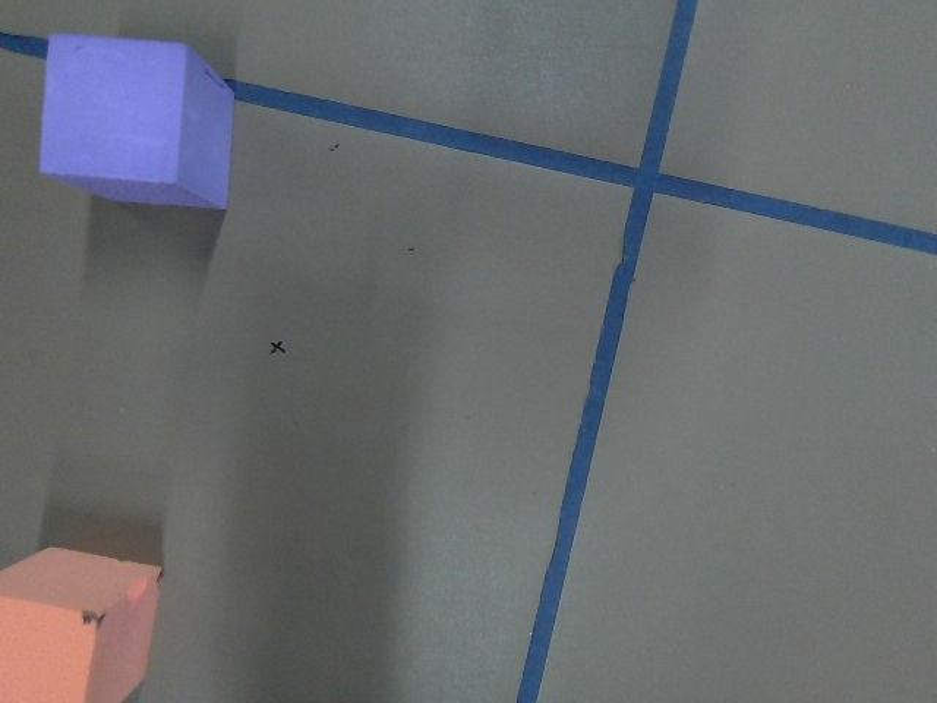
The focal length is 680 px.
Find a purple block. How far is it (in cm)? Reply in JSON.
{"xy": [138, 113], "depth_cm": 28.7}
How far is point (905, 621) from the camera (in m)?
0.353
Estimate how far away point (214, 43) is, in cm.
34.6
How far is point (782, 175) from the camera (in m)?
0.349
